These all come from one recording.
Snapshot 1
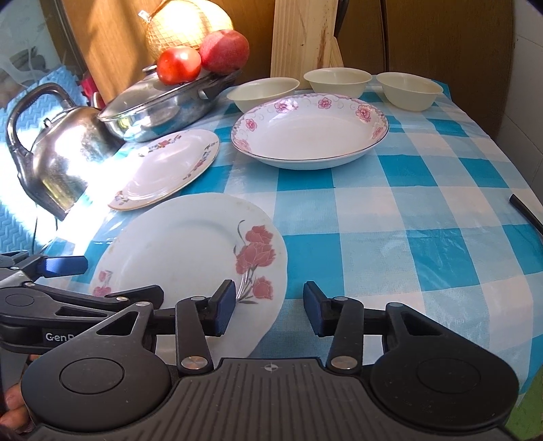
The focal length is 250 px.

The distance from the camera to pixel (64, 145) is 0.35 m.
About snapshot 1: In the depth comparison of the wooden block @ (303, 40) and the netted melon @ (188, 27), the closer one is the netted melon.
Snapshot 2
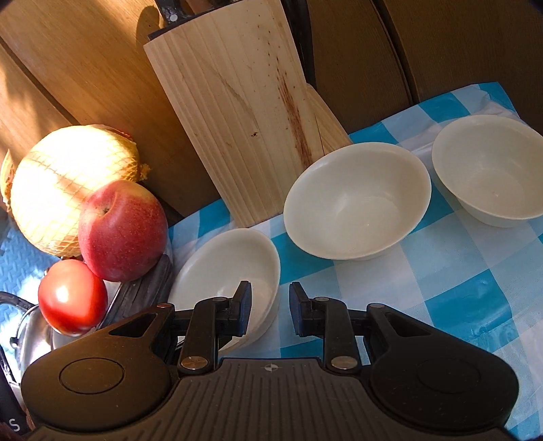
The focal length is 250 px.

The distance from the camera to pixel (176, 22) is 0.14 m.
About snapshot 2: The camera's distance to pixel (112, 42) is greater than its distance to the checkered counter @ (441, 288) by 0.03 m.
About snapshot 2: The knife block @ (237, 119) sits 0.20 m from the camera.
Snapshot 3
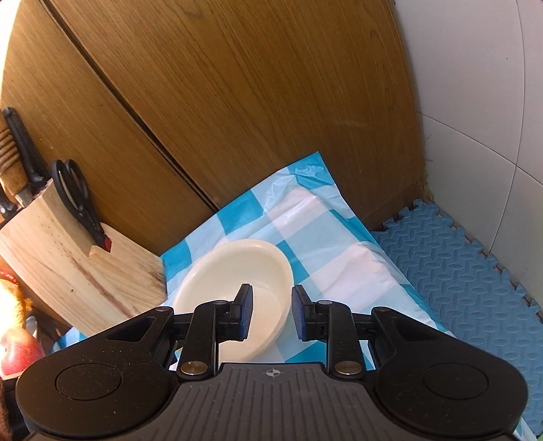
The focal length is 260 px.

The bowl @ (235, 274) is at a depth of 0.22 m.
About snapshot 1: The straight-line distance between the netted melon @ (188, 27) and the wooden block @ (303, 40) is 0.21 m.
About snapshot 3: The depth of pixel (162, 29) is 0.20 m.
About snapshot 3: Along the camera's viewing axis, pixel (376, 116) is 0.35 m out.
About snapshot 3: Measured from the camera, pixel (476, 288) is 0.37 m away.
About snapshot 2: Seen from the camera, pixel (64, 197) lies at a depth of 0.18 m.
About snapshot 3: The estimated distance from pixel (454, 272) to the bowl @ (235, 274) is 0.44 m.
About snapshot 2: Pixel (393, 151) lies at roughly 0.18 m from the camera.
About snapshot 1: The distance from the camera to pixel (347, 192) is 0.23 m.
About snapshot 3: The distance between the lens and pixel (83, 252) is 0.22 m.
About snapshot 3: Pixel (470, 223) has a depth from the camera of 0.42 m.
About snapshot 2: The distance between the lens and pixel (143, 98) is 0.24 m.
